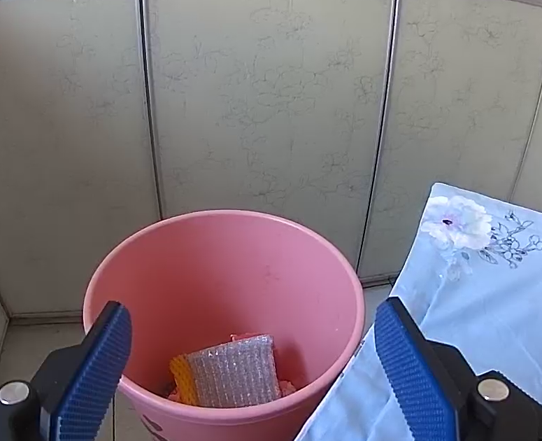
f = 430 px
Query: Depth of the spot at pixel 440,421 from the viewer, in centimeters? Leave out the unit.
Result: 7.5
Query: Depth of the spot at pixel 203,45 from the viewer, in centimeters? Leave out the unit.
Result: 59.2
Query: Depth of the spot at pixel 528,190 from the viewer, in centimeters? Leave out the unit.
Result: 93.3
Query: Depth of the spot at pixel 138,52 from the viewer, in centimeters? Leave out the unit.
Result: 57.6
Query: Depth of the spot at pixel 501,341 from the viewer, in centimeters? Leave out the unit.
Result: 30.7
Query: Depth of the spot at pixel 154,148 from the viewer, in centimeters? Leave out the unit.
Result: 67.0
